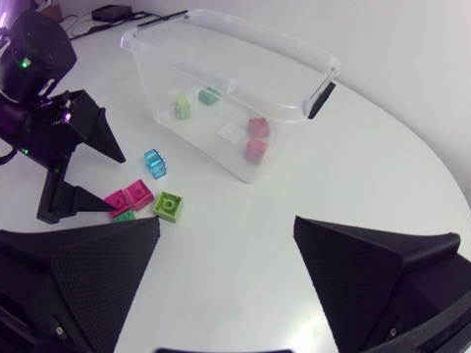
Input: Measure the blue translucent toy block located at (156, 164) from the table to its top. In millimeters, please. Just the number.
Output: 30
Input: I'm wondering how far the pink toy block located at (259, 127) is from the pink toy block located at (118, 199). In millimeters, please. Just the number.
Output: 211
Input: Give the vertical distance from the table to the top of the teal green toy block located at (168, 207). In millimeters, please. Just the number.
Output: 23
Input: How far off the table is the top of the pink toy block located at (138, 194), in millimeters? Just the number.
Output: 22
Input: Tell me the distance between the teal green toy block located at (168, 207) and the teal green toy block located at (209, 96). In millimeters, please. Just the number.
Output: 159
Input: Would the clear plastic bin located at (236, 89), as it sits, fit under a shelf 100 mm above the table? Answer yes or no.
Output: no
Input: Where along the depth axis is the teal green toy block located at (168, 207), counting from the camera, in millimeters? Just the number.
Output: 298
